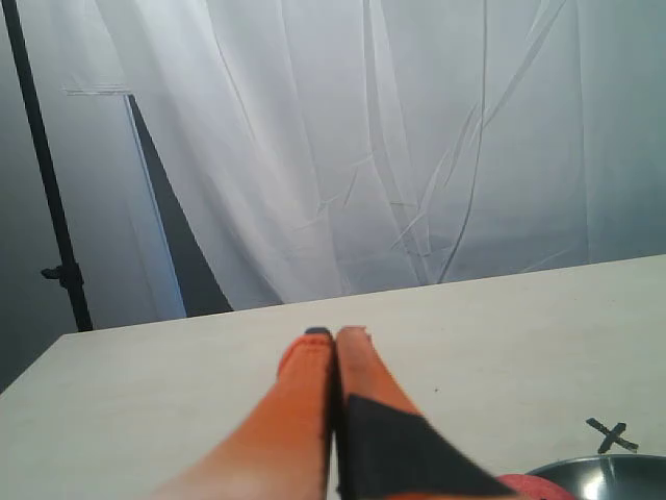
**Please report the up or down distance, in the wrist camera image, between the gripper's pointing line and the apple near <536, 485>. [inches] A rough figure will do. Leave out the unit. Positive means up.**
-8

**Left or right of the claw is the apple near <536, 485>?**
right

**What distance separates the apple near <536, 485> from the camera (inches)? A rough figure will do. Leave out the unit.**
13

